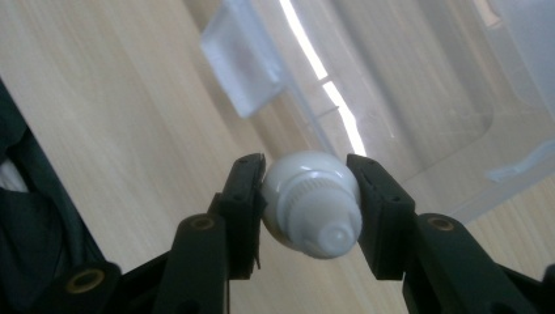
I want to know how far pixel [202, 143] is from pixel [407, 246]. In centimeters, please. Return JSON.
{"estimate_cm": 22.1}
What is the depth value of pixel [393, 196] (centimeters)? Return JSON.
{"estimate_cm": 7.6}
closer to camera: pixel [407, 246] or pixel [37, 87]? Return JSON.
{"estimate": "pixel [407, 246]"}
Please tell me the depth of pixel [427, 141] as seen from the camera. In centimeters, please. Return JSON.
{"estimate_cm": 27.8}
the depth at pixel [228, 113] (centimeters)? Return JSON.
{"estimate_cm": 26.7}
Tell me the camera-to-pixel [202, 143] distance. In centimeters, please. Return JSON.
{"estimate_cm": 26.6}
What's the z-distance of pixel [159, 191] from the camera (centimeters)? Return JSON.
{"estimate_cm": 26.5}
